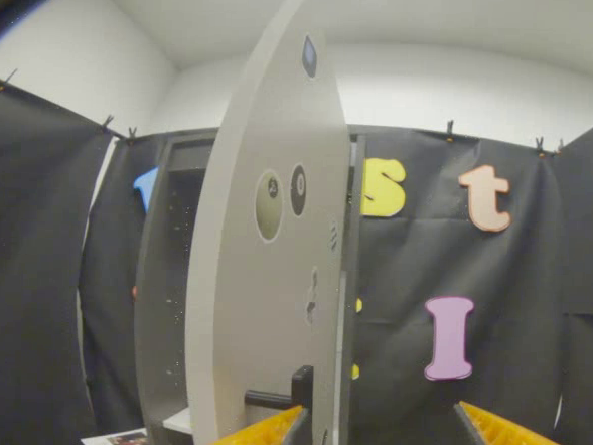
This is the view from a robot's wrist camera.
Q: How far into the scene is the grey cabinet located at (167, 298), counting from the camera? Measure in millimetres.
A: 639 mm
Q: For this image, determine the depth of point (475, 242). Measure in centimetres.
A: 88.8 cm
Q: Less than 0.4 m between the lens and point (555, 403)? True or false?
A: false
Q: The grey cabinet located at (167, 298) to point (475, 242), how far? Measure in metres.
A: 0.872 m
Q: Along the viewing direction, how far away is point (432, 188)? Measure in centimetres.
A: 97.8 cm
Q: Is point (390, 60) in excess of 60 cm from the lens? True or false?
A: true
